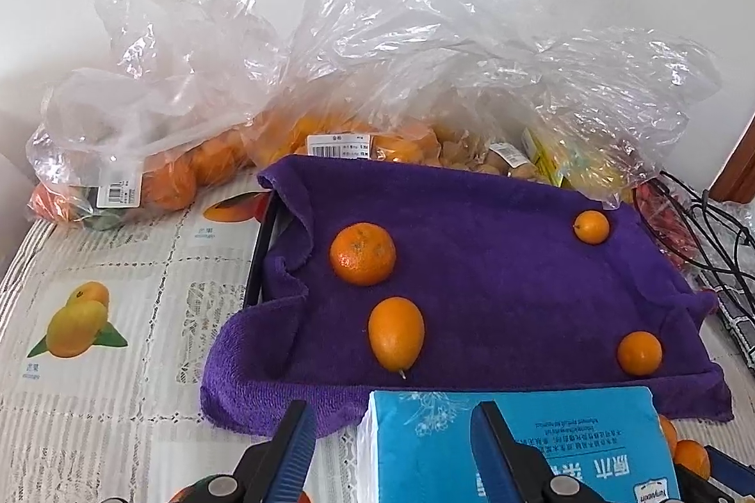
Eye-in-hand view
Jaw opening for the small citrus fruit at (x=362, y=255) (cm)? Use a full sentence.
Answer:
In reality, the small citrus fruit at (x=362, y=255) is 4.3 cm wide.
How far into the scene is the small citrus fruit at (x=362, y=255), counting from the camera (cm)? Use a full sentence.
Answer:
Relative to the camera, the small citrus fruit at (x=362, y=255) sits at a depth of 24.3 cm.
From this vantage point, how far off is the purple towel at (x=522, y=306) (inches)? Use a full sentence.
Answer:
Along the camera's viewing axis, the purple towel at (x=522, y=306) is 10.9 in out.
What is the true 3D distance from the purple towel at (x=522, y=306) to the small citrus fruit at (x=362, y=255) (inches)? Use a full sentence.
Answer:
Going straight from the purple towel at (x=522, y=306) to the small citrus fruit at (x=362, y=255) covers 4.8 in.
